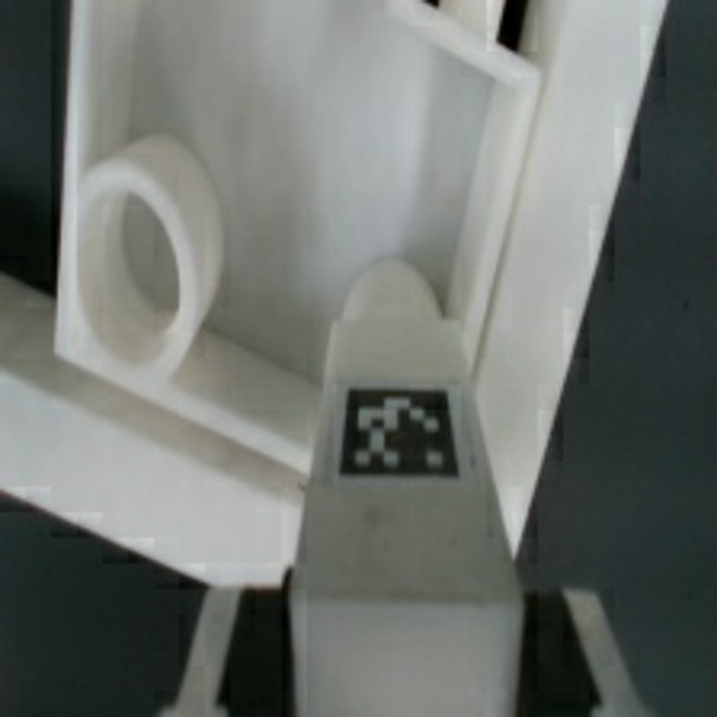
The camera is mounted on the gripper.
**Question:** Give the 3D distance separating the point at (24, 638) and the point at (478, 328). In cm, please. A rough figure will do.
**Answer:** 17

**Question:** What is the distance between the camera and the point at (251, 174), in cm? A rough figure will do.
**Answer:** 15

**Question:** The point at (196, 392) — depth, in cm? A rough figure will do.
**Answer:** 13

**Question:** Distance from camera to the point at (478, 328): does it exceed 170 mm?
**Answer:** no

